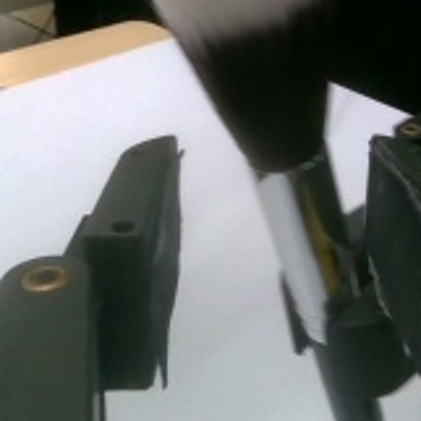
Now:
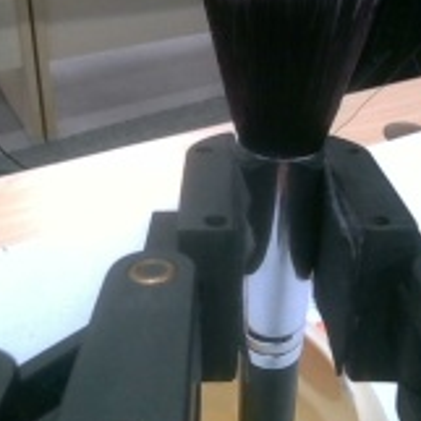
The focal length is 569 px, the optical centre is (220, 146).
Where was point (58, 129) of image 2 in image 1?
out of view
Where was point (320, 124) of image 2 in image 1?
on the gripper
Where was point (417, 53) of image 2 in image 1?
hidden
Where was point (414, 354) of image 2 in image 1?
on the gripper
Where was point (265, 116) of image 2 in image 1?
on the gripper
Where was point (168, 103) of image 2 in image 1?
out of view
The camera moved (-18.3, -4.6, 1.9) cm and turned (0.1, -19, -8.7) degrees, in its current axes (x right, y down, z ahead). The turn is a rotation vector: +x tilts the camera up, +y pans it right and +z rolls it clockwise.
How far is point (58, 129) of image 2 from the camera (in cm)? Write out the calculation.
Match in image 1: out of view, so can't triangulate
Depth ≈ 160.3 cm
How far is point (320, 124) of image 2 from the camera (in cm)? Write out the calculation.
Match in image 1: it moves with the camera, so can't triangulate
Depth ≈ 8.5 cm
